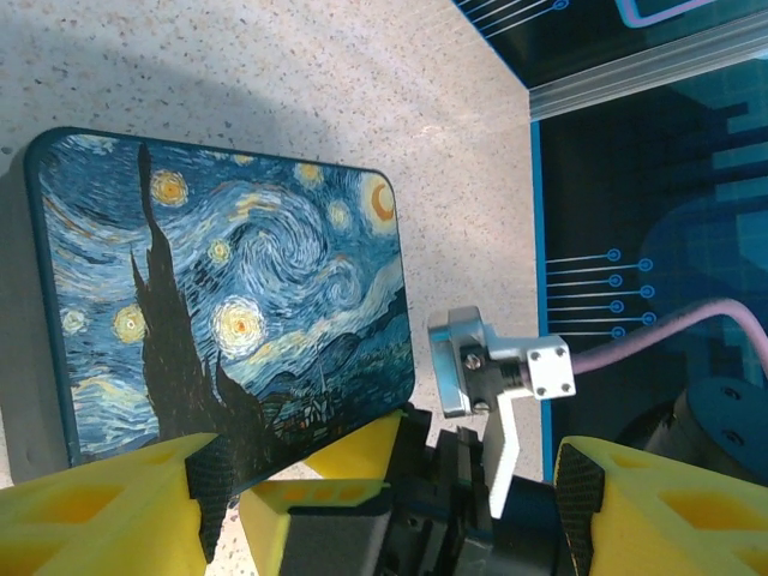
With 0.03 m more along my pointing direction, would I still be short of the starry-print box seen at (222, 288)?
yes
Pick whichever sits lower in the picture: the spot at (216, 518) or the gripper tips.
the spot at (216, 518)
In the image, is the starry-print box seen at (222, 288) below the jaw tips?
no
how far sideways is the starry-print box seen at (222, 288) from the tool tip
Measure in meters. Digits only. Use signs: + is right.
-0.061
